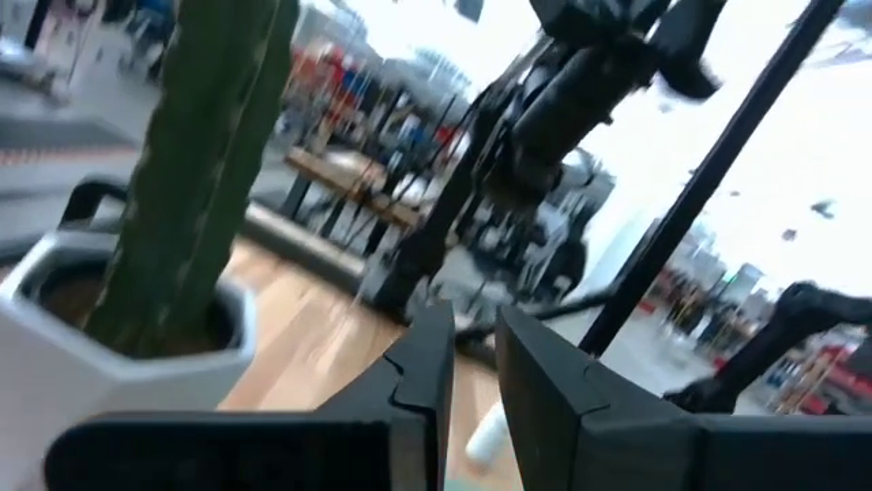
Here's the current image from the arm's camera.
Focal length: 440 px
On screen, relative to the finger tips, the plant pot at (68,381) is lower.
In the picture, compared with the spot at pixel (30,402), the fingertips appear higher.
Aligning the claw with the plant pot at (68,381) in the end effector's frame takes 7.5 inches left and 3.1 inches down.
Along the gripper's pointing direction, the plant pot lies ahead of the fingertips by 3.2 inches.
